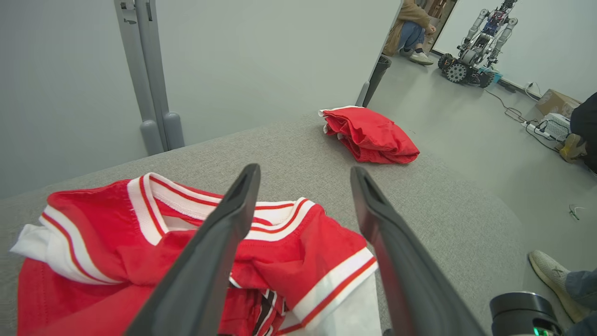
Prompt: Distance of the spot at pixel (56, 280) from the lens? Use a full sentence.
Response: The depth of the spot at pixel (56, 280) is 15.1 centimeters.

Prompt: How far away from the viewer does the spot at pixel (184, 215) sit? Use a full sentence.
Response: The distance from the camera to the spot at pixel (184, 215) is 18.9 centimeters.

Prompt: I'd like to know the distance between the spot at pixel (184, 215) and the spot at pixel (426, 129). Use a full sentence.
Response: The straight-line distance between the spot at pixel (184, 215) and the spot at pixel (426, 129) is 176.2 centimeters.

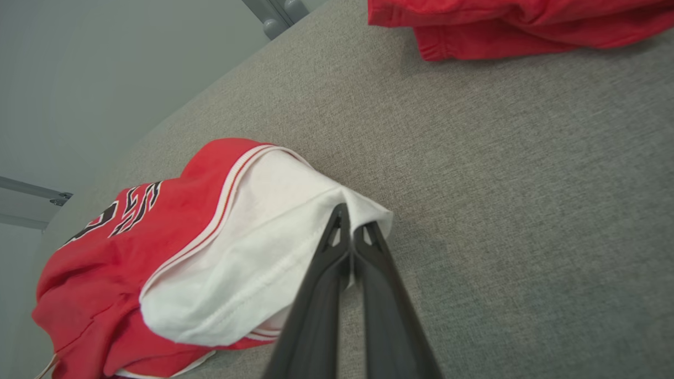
Prompt: Distance of the spot at pixel (163, 29) from the lens? Use a full sentence.
Response: The depth of the spot at pixel (163, 29) is 53.1 centimeters.

Prompt: How far away from the viewer does the spot at pixel (424, 147) sit? Use a full sentence.
Response: The distance from the camera to the spot at pixel (424, 147) is 16.2 centimeters.

Prompt: I'd like to know the distance between the spot at pixel (163, 29) and the spot at pixel (85, 37). Use a full sentence.
Response: The straight-line distance between the spot at pixel (163, 29) and the spot at pixel (85, 37) is 15.0 centimeters.

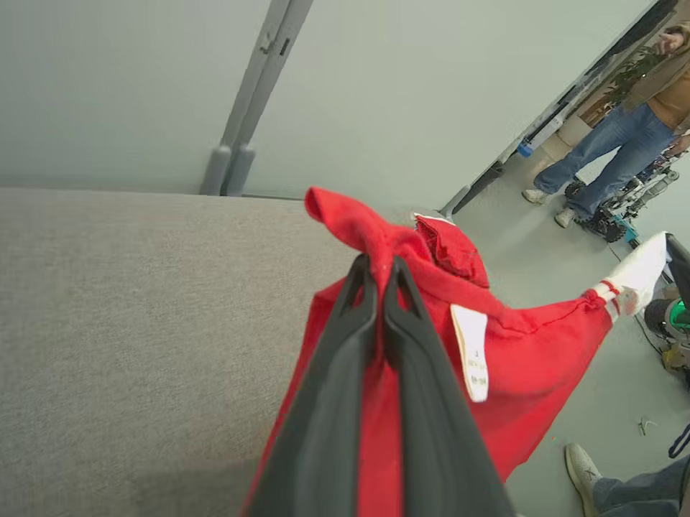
Prompt: Distance of the spot at pixel (166, 368) from the lens? Use a full sentence.
Response: The depth of the spot at pixel (166, 368) is 32.6 centimeters.

Prompt: How far away from the viewer does the spot at pixel (594, 271) sit? Use a full sentence.
Response: The distance from the camera to the spot at pixel (594, 271) is 247.6 centimeters.

Prompt: I'd like to know the distance between the spot at pixel (404, 171) and the spot at pixel (594, 271). Use a full sentence.
Response: The straight-line distance between the spot at pixel (404, 171) and the spot at pixel (594, 271) is 219.7 centimeters.

